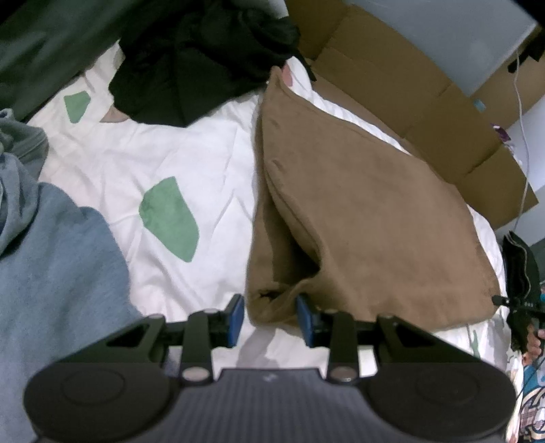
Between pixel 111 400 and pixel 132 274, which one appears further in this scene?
pixel 132 274

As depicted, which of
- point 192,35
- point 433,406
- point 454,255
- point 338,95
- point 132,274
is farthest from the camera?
point 338,95

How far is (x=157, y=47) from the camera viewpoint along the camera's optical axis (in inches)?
8.62

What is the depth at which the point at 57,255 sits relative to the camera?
0.116 meters

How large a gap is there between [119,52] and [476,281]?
2.359 ft

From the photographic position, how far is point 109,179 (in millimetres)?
192

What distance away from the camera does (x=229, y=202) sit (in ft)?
0.740

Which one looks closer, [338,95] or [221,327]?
[221,327]

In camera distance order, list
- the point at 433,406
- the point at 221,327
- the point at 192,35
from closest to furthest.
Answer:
the point at 433,406
the point at 221,327
the point at 192,35

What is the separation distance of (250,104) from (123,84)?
0.167 m

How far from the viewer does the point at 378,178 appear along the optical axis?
0.347 m

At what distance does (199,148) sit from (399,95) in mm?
529

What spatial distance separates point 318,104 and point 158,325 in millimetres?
399

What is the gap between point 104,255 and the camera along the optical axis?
14.7 cm

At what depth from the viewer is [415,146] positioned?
0.555 m

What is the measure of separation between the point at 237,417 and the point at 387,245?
29.7cm

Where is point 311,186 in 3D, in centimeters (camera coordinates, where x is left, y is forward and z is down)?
(-4.4, 26.5, -5.5)

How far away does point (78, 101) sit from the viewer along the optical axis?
0.675 feet

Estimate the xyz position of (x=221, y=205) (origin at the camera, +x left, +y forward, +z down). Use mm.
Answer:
(44, 221, -29)

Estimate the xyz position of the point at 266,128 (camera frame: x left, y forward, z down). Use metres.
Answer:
(0.004, 0.259, -0.120)

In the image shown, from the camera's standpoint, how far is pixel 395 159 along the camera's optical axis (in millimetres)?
398

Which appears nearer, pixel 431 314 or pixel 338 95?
pixel 431 314

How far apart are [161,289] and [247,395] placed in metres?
0.145
